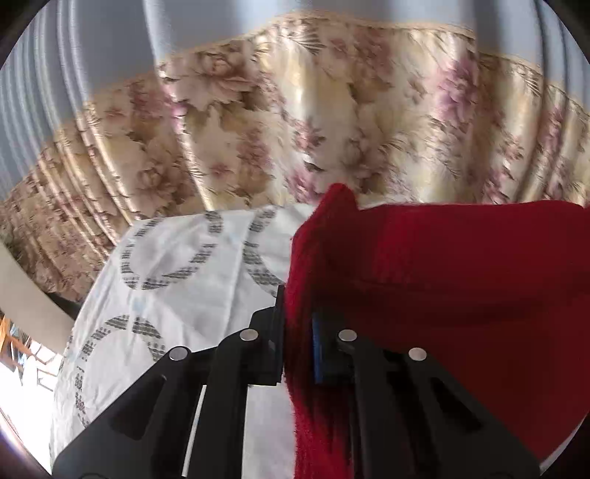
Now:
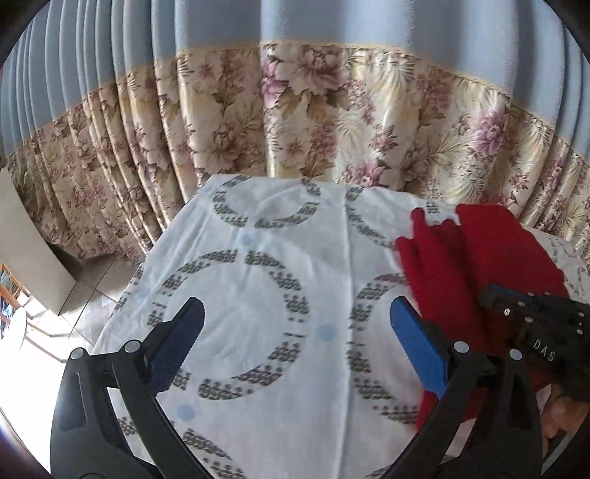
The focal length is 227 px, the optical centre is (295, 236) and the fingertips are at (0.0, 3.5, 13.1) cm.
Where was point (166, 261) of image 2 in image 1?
[85, 326]
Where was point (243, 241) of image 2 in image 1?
[133, 305]
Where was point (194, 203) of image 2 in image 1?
[111, 260]
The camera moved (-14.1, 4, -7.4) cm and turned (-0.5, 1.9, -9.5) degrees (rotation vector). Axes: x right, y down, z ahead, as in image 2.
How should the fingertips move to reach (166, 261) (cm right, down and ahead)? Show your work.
In image 1: (85, 326)
Lens distortion: too large to triangulate
Depth ≈ 25.0 cm
Right of the camera ≈ -16.2 cm
Down from the camera ≈ 3.2 cm
From the fingertips = (right, down, depth) - fingertips = (-16.2, 3.2, 25.0) - (0.0, 3.5, 13.1) = (-16.2, -0.3, 11.9) cm
If I closed now, would that point be between the fingertips? no
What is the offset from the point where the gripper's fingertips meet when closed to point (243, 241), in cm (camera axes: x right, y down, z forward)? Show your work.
In image 1: (133, 305)
Lens distortion: too large to triangulate
Depth ≈ 27.4 cm
Right of the camera = (x - centre x) * depth / focal length = (243 - 295) * 27.4 / 227 = -6.3 cm
Down from the camera = (y - centre y) * depth / focal length = (241 - 236) * 27.4 / 227 = 0.6 cm
From the fingertips = (right, down, depth) - fingertips = (-6.3, 0.6, 27.4) - (0.0, 3.5, 13.1) = (-6.3, -2.9, 14.3) cm
If I closed now, would that point be between the fingertips? no
